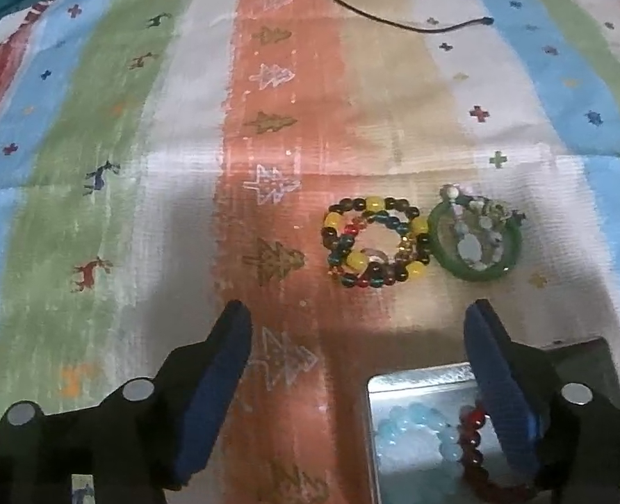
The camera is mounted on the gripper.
Query: What's the 3D distance point (526, 502) to point (277, 486)? (in cm) Digits only.
Result: 15.0
Query: How far apart, point to point, are point (122, 243) and point (391, 110)? (in cm) Digits only.
Result: 25.1
Query: Which is farther out, point (334, 110) or point (277, 486)?
Result: point (334, 110)
Query: Q: distance between point (334, 110) and point (188, 27)? (in cm) Digits only.
Result: 21.2
Query: what depth is point (122, 243) at
(in cm) Digits only.
Result: 29.2
Query: Report the depth value at point (467, 409). (in cm) Digits only.
Result: 23.8
Query: How far back from point (391, 110) is point (188, 27) along the optical axis? (in cm) Digits only.
Result: 5.8
